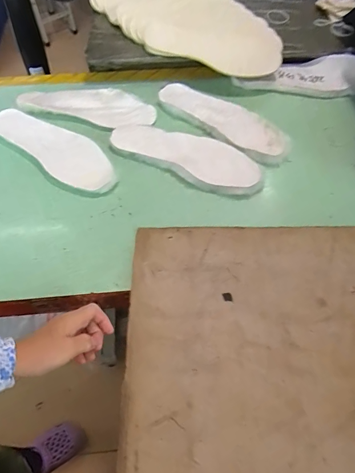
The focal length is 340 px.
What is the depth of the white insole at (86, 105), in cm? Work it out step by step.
Endpoints: (25, 110), (150, 105)
True size ≈ 25.8 cm
Apparent size = √((150 - 25)² + (110 - 105)²) = 125 px
Depth = focal length · true size / apparent size = 340 · 25.8 / 125 = 70.2 cm
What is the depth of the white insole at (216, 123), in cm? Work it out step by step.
Endpoints: (165, 86), (288, 154)
True size ≈ 27.7 cm
Apparent size = √((288 - 165)² + (154 - 86)²) = 141 px
Depth = focal length · true size / apparent size = 340 · 27.7 / 141 = 66.8 cm
